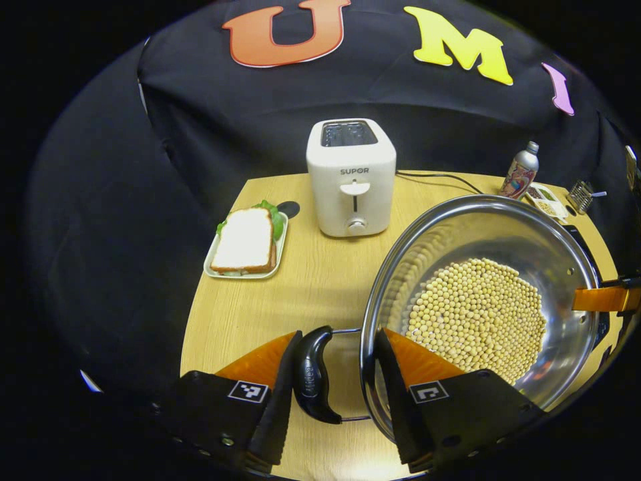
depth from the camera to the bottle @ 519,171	26.5 cm
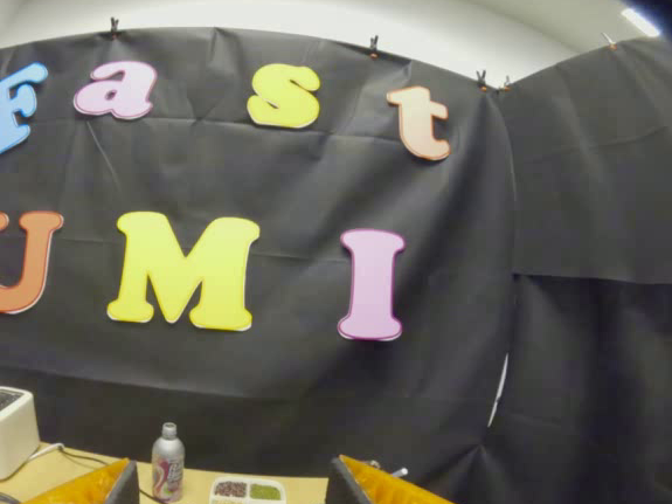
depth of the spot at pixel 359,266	98.8 cm
